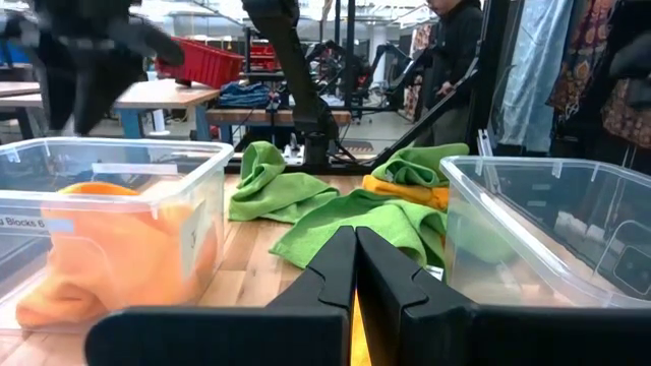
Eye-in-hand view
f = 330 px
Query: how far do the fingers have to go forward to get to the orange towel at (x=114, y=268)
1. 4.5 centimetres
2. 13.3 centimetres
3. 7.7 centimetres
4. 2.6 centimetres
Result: 2.
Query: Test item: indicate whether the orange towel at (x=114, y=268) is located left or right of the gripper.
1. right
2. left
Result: 2.
